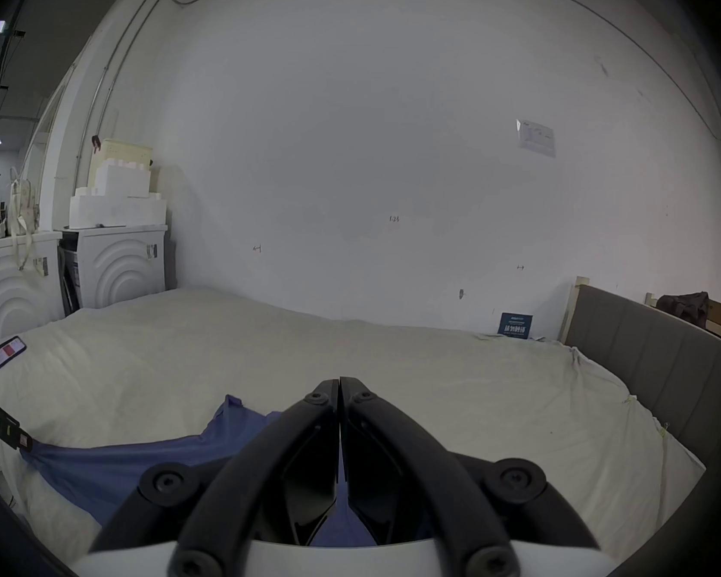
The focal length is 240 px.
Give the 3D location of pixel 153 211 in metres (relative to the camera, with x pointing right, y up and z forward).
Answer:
(-1.153, 0.416, 0.994)

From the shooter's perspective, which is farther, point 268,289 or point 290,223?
point 268,289

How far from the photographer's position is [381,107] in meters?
0.91

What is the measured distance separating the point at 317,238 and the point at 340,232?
11.1 centimetres

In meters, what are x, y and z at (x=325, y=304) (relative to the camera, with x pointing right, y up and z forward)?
(-0.160, -0.073, 1.126)

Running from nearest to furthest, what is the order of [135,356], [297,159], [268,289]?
[135,356], [297,159], [268,289]

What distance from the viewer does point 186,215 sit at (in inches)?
45.70

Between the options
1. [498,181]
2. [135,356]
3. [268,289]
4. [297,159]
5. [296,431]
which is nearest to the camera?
[296,431]

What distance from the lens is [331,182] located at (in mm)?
1014

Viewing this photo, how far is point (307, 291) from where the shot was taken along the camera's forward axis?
3.700ft

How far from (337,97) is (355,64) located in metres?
0.22

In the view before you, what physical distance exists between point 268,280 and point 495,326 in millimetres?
1114

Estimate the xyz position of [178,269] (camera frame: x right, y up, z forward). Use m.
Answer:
(-1.124, 0.101, 1.242)

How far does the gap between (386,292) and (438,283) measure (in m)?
0.23

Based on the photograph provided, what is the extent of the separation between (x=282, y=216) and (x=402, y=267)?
0.60 metres

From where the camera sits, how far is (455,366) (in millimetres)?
714

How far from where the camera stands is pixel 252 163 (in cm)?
104.4

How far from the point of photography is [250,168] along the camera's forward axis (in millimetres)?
1051

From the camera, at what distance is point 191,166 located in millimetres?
1097

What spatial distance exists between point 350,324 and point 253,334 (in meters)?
0.40

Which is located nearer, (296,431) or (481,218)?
(296,431)

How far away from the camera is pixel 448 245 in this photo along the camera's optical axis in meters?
1.00

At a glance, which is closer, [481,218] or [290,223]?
[481,218]
